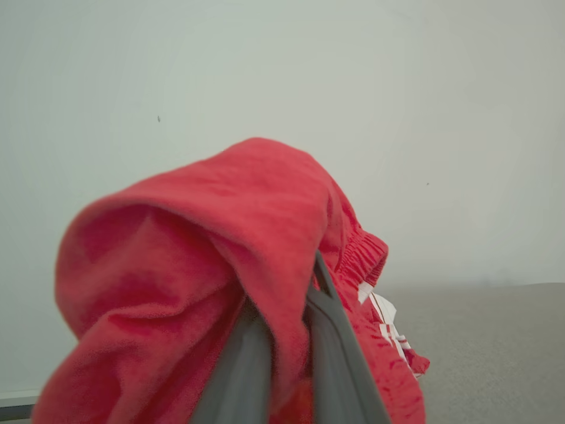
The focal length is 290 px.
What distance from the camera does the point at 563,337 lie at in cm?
38.7

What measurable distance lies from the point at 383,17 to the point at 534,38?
0.349 meters

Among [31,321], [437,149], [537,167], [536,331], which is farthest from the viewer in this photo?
[537,167]

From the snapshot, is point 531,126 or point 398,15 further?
point 531,126

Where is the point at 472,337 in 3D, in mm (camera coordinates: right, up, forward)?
(273, -180, 381)

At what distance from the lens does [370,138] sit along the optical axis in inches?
21.17

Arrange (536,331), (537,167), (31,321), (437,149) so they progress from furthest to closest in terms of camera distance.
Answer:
(537,167), (437,149), (31,321), (536,331)

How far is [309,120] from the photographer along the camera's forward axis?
50.0 centimetres

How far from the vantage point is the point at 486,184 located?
25.24 inches

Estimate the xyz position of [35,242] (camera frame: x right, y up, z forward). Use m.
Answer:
(-0.381, -0.047, 0.445)

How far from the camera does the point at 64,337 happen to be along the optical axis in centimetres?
49.9

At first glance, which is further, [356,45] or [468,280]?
[468,280]

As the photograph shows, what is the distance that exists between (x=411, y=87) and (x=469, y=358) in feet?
1.497

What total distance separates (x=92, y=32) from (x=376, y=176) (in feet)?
1.626

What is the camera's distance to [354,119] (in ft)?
1.704

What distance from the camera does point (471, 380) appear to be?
29.9 cm

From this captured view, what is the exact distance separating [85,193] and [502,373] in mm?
622

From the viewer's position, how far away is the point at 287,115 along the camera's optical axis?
0.489 m

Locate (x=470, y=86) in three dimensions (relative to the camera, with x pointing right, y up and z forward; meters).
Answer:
(0.368, 0.248, 0.553)

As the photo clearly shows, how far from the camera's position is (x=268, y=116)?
1.584ft

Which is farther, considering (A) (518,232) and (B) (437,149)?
(A) (518,232)

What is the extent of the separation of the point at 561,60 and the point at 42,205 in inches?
40.23

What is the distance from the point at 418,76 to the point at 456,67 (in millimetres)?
84
